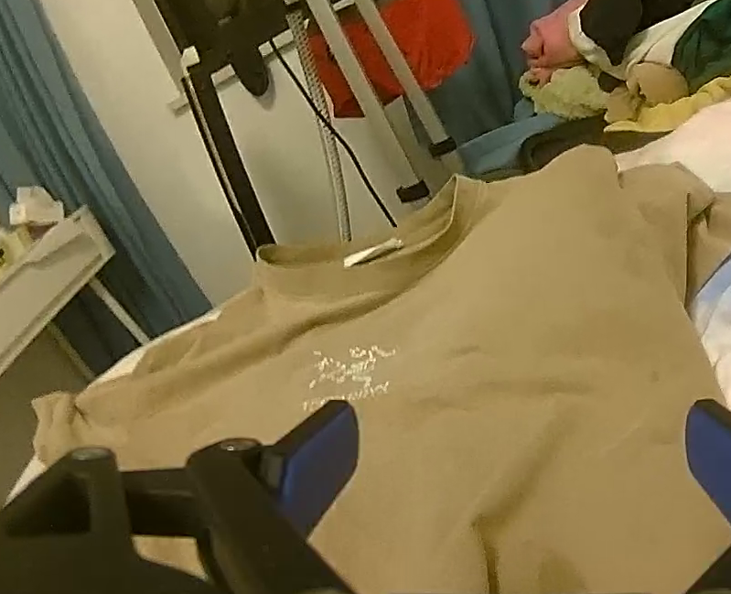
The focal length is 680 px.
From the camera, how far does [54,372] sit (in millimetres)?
1965

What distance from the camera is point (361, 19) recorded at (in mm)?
1180

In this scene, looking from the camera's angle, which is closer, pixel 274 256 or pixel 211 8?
pixel 274 256

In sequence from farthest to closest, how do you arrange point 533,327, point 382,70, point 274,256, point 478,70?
point 478,70 → point 382,70 → point 274,256 → point 533,327

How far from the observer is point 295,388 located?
459mm

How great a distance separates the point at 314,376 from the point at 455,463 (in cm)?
15.5

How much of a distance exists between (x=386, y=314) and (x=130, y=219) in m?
1.590

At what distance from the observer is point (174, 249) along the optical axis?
1.990 meters

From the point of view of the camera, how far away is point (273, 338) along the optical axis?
51.7cm

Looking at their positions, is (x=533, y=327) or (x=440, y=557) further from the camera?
(x=533, y=327)

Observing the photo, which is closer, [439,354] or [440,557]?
[440,557]

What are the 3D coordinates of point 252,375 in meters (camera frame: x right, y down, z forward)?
(-0.085, 0.058, 0.499)

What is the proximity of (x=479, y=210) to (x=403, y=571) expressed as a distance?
303 mm

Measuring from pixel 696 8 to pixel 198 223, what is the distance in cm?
145.9

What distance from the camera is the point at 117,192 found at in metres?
1.861

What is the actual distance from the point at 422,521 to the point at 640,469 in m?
0.103

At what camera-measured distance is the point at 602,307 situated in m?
0.351

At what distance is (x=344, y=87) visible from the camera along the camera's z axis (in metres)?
1.207

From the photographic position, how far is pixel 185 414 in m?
0.515

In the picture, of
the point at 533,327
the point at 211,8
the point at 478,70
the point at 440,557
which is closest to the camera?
the point at 440,557

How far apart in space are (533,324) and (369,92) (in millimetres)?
753

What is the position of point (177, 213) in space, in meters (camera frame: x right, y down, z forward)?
(-0.561, -0.233, 1.950)

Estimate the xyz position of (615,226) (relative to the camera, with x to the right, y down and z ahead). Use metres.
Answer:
(0.147, -0.042, 0.384)
